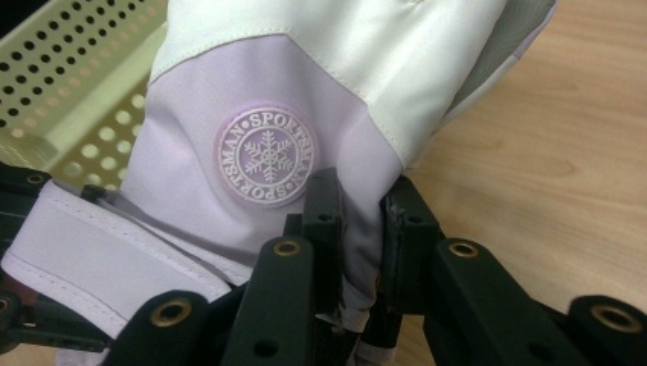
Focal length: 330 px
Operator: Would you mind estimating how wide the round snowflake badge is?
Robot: 1.0 inches
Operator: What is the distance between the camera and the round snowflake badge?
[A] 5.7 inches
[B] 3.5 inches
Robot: B
